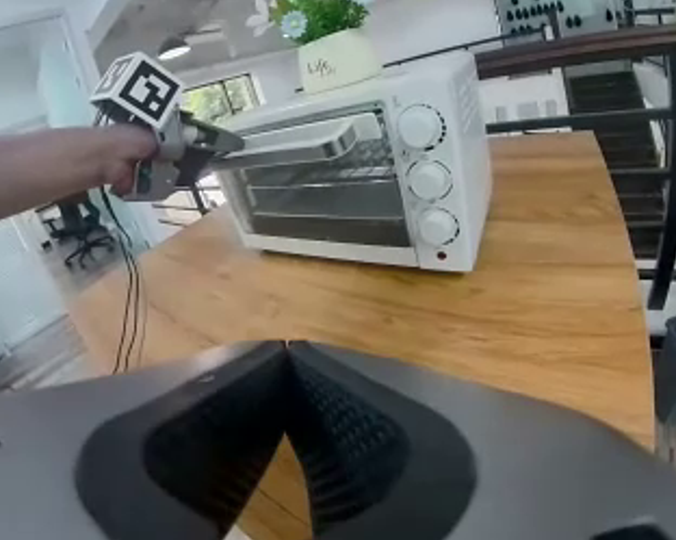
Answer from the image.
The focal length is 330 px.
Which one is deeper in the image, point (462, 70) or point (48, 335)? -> point (48, 335)
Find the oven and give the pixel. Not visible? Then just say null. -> (360, 174)
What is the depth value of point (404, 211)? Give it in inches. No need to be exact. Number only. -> 17
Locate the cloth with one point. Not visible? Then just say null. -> null
